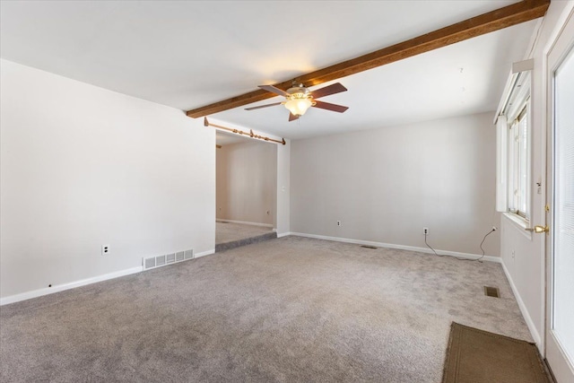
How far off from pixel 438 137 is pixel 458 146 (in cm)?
36

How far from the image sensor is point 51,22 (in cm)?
193

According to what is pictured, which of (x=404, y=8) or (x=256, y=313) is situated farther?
(x=256, y=313)

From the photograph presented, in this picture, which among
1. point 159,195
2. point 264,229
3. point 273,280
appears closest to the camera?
point 273,280

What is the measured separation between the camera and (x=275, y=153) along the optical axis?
6.23 meters

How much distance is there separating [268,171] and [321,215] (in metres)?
2.06

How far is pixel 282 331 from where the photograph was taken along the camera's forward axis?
2062 mm

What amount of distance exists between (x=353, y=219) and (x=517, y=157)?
2.87 metres

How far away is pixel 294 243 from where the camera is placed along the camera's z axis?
17.8ft

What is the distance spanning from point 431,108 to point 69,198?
16.8ft

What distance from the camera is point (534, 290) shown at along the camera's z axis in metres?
2.00

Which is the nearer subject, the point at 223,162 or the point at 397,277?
the point at 397,277

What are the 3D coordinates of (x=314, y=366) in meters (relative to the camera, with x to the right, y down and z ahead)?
(0.18, 1.15, 1.66)

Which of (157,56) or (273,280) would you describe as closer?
(157,56)

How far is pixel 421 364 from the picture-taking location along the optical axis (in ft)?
5.51

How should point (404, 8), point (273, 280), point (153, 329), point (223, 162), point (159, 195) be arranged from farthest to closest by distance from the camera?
point (223, 162), point (159, 195), point (273, 280), point (153, 329), point (404, 8)

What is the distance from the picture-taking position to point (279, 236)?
611cm

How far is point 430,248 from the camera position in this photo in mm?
4602

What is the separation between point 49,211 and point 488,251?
614 cm

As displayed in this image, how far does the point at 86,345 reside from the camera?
1.86 meters

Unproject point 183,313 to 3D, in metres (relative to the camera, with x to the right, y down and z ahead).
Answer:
(-0.97, 1.14, 2.36)

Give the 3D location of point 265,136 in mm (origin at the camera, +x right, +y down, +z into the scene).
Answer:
(-481, -1249, 5746)

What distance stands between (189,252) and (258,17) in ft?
11.7
